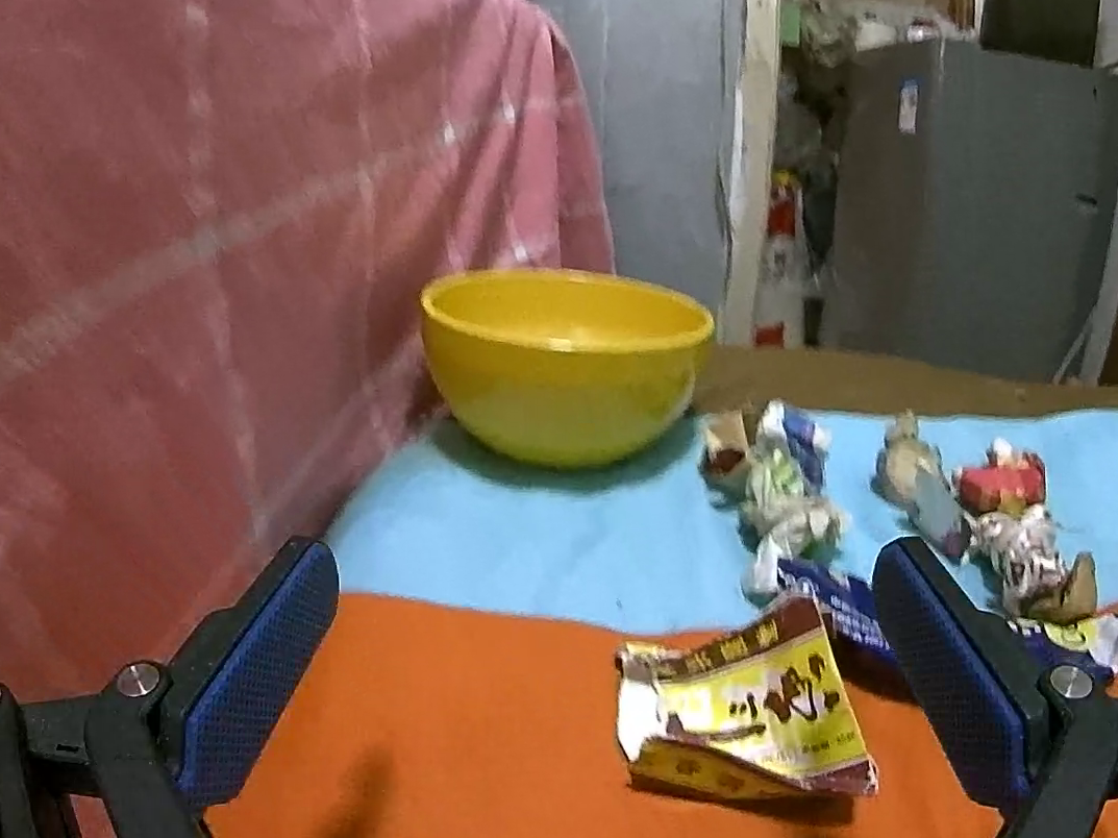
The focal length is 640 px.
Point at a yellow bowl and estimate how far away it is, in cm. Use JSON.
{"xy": [556, 368], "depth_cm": 24.2}
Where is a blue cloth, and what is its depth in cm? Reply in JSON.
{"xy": [632, 547], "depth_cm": 23.5}
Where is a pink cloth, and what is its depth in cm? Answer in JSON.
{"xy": [128, 147], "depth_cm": 11.8}
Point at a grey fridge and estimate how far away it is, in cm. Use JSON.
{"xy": [979, 166], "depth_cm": 98.3}
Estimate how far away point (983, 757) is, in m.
0.06
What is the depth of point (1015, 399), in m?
0.33
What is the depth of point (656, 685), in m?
0.17
